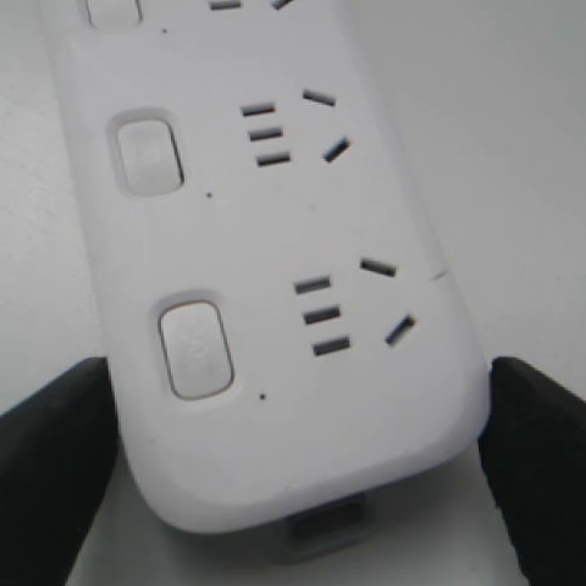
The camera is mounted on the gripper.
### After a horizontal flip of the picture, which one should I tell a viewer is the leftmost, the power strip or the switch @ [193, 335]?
the power strip

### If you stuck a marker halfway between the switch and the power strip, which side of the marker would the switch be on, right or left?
left

